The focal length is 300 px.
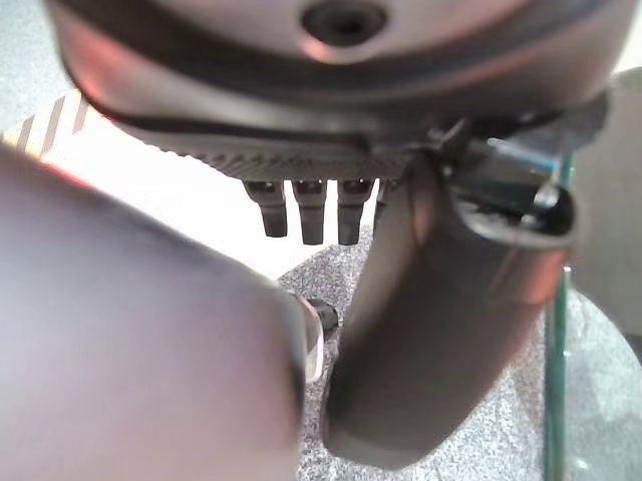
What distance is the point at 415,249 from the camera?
0.209 ft

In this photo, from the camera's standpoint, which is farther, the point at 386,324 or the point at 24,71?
the point at 24,71

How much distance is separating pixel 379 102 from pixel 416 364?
0.060 meters

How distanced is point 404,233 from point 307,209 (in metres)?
0.083

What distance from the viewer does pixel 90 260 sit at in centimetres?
6.7

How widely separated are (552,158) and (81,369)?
97 millimetres

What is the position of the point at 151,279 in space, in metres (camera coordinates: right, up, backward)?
(-0.047, -0.007, -0.079)

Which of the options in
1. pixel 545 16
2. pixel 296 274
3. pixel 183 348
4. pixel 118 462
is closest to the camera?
pixel 545 16

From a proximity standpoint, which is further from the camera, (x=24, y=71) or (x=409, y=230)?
(x=24, y=71)

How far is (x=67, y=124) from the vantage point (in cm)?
56.2

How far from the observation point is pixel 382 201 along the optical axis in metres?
0.114

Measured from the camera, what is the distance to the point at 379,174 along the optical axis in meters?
0.078

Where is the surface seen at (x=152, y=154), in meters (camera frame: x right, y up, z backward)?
(-0.334, 0.181, -0.563)

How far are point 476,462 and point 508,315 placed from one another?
585mm

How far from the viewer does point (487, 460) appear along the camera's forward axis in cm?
50.5

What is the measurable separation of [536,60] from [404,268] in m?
0.042

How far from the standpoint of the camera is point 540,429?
1.711 ft

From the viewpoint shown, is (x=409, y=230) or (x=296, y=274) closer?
(x=409, y=230)

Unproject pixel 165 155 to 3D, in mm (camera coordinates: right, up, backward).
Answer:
(-313, 180, -563)

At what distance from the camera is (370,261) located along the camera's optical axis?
8.6cm

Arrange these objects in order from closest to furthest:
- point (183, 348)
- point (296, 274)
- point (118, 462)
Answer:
point (118, 462), point (183, 348), point (296, 274)

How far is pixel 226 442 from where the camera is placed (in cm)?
9.3

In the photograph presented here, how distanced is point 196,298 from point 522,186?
0.087 metres
